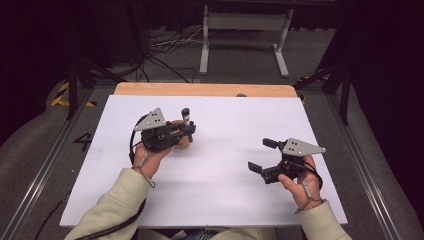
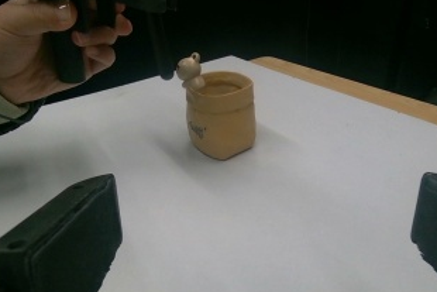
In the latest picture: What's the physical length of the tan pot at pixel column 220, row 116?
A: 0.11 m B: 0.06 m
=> A
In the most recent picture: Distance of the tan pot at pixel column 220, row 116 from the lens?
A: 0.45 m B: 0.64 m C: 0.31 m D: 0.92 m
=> C
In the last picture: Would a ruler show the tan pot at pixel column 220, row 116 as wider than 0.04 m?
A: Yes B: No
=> A
